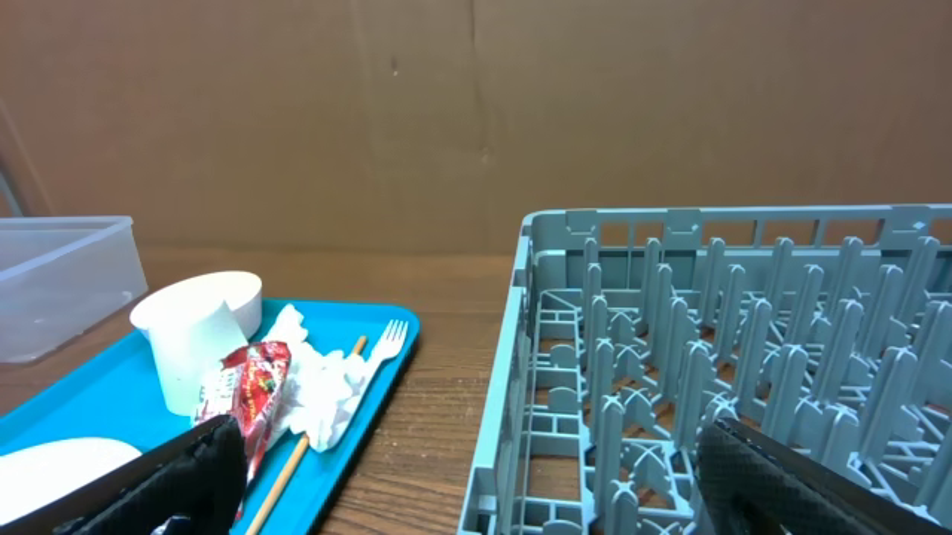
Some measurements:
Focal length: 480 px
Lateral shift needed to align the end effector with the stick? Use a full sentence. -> Seen from the wrist camera, the stick is offset from the fingertips by 12.1 centimeters left.
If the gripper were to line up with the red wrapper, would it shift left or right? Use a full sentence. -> The side of the gripper that the red wrapper is on is the left.
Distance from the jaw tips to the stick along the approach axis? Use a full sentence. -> The forward offset of the stick from the gripper's fingertips along the tool axis is 17.9 centimeters.
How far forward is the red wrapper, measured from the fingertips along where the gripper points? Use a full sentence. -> The along-axis distance from the fingertips to the red wrapper works out to 20.6 centimeters.
